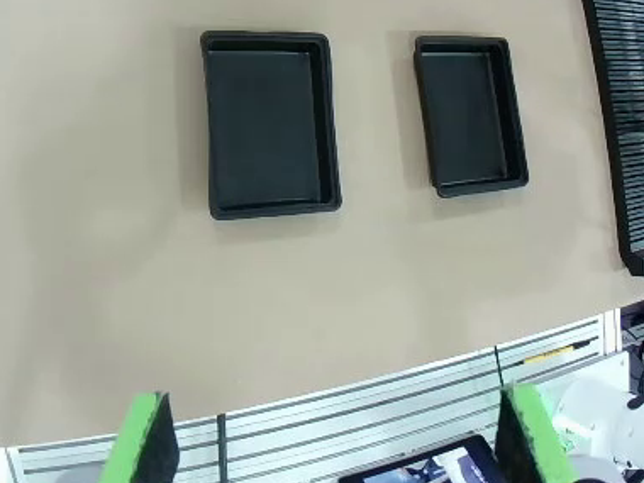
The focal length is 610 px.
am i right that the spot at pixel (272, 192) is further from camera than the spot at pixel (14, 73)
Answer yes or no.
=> Yes.
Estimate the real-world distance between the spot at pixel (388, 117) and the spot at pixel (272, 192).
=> Roughly 166 millimeters in a straight line.
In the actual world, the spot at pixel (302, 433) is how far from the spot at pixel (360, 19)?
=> Close to 541 millimeters.
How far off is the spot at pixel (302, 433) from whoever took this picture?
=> It's 811 millimeters away.
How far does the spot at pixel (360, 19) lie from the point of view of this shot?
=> Approximately 673 millimeters.
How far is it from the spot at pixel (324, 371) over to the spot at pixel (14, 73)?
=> Roughly 456 millimeters in a straight line.
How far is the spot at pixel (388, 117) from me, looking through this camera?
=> Its depth is about 690 millimeters.
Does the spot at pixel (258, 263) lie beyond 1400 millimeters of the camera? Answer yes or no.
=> No.
